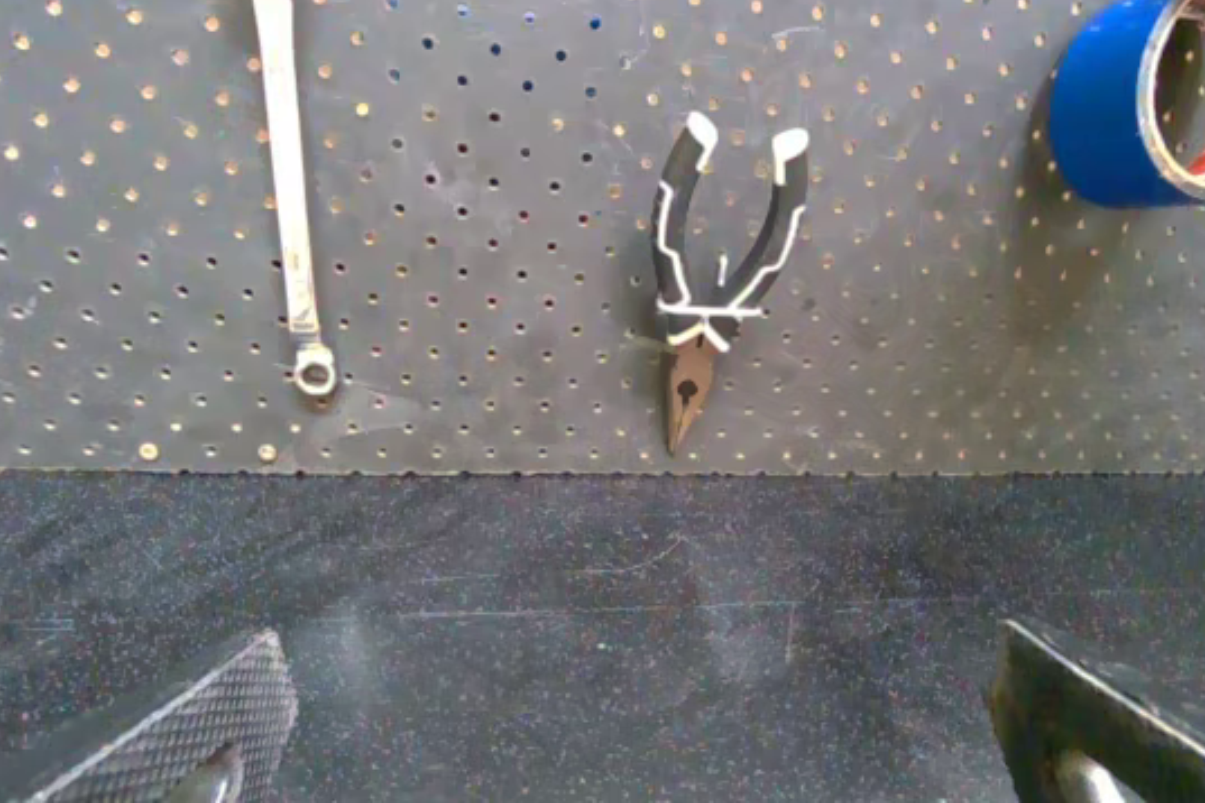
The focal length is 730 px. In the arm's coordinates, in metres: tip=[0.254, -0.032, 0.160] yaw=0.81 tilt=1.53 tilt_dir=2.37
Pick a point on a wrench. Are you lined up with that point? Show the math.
Wrench: at (288, 178)
Going straight down, the gripper lands: below the image
Offset right in the image ≈ -0.149 m
Offset up in the image ≈ 0.224 m
Image right, in the arm's axes = (cos(yaw), sin(yaw)) = (cos(0.81), sin(0.81)) = (0.689, 0.724)
Image up, in the arm's axes = (-sin(yaw), cos(yaw)) = (-0.724, 0.689)
Move = offset right × image right + offset up × image up = -0.149 × (0.689, 0.724) + 0.224 × (-0.724, 0.689) = (-0.265, 0.046) m
New position = tip + move = (0.254, -0.032) + (-0.265, 0.046) = (-0.011, 0.014) m
Distance to move = √((-0.265)² + 0.046²) = 0.269 m
Lined up (within 0.02 m)? 0.269 ≥ 0.02, so no
